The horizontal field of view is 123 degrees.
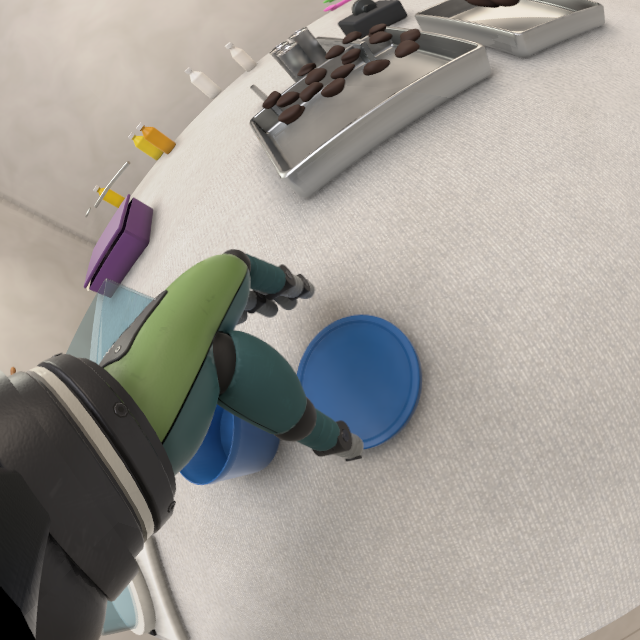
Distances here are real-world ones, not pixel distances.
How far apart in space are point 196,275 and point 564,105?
0.37m

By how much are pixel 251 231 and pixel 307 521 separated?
1.085ft

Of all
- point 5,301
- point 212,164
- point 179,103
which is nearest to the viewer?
point 212,164

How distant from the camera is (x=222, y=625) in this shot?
20.4 cm

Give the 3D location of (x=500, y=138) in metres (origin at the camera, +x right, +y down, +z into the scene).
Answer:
(0.172, -0.173, 0.213)

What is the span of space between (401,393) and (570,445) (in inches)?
4.87

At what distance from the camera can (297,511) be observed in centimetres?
21.5

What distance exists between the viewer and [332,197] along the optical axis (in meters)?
0.30

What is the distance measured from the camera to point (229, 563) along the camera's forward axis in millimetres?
230

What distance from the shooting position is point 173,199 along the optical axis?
0.60 meters

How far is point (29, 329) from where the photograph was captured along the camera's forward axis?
1163mm

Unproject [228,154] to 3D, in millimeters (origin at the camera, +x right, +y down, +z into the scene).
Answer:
(-181, -328, 512)

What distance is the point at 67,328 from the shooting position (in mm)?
1420

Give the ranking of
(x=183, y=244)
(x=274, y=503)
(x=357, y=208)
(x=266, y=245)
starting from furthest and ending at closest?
(x=183, y=244)
(x=266, y=245)
(x=357, y=208)
(x=274, y=503)

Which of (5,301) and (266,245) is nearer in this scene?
(266,245)

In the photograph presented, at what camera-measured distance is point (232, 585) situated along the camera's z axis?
0.22 metres

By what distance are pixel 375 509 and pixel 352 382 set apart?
98mm

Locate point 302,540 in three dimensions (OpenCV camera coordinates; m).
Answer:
(-0.015, 0.184, 0.203)

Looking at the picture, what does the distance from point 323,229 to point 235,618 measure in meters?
0.44

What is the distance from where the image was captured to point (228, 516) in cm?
25.0

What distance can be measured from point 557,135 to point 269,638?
564mm

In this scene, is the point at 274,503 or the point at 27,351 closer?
the point at 274,503
